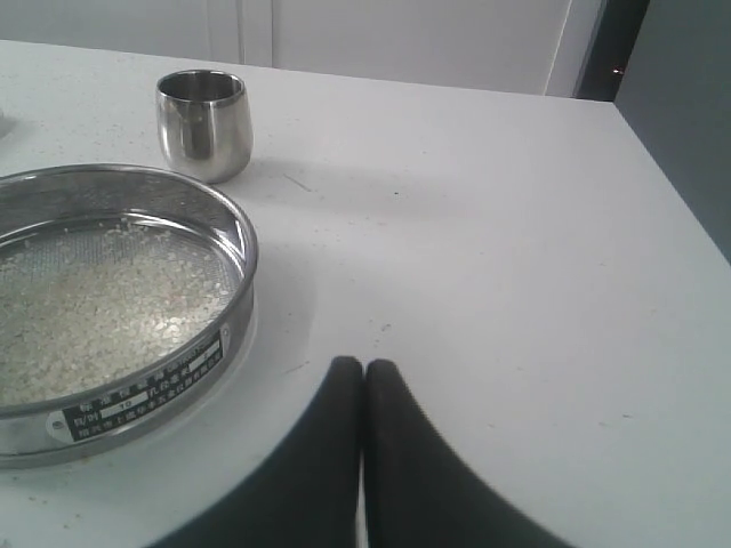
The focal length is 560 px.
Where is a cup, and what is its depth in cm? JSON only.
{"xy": [202, 125], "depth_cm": 45.5}
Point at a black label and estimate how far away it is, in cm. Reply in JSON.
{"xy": [144, 394], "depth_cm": 28.0}
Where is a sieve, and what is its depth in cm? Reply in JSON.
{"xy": [234, 330], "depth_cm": 33.2}
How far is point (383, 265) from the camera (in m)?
0.421
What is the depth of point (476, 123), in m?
0.638
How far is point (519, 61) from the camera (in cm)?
92.6
